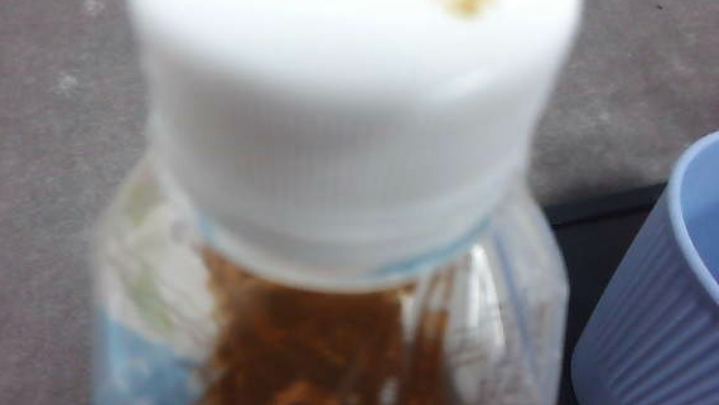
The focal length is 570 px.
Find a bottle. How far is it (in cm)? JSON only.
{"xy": [331, 284], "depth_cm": 24.5}
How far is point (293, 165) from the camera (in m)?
0.263
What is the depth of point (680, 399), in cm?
16.4
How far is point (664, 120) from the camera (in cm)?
32.4
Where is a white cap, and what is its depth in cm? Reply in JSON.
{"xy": [356, 27], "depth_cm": 26.2}
